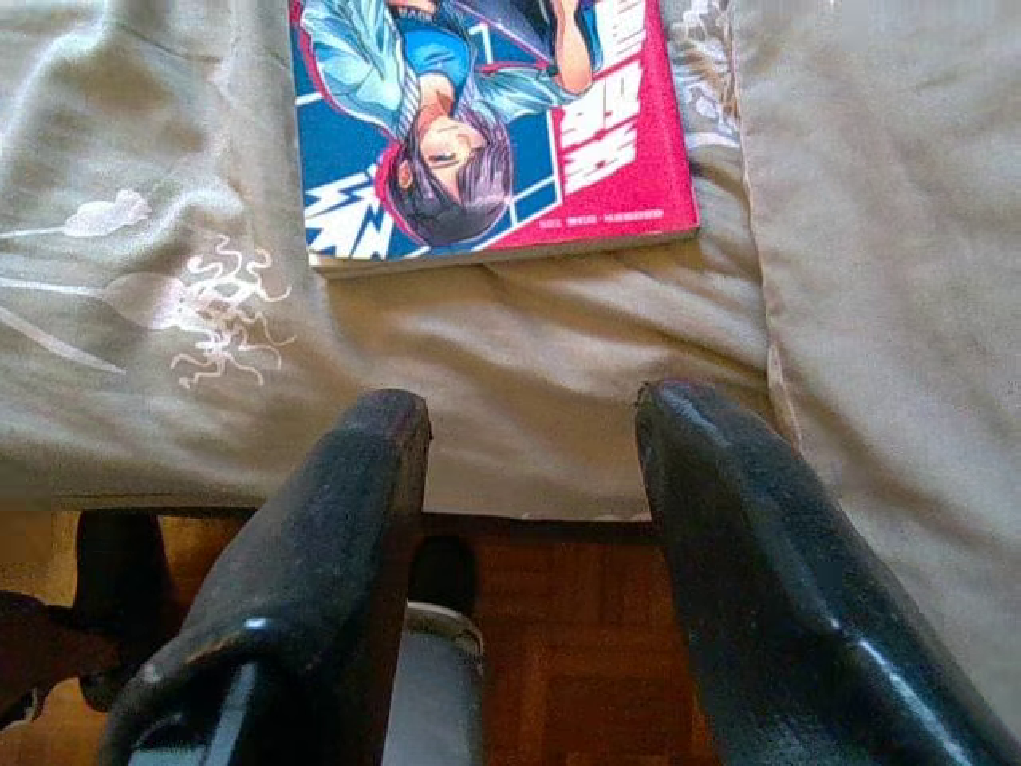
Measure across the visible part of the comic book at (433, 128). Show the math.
Physical span ≈ 14.7 cm
Opposite edges: (298, 140), (677, 109)
Span in the image = √((677 - 298)² + (140 - 109)²) = 380 px
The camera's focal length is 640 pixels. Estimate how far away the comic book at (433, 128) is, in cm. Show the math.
Distance = focal length × physical span / span in the image = 640 × 14.7 / 380 = 24.8 cm
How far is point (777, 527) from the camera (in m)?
0.063
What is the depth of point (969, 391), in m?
0.189
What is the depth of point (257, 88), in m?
0.262
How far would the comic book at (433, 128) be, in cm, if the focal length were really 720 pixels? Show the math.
Distance = focal length × physical span / span in the image = 720 × 14.7 / 380 = 27.9 cm
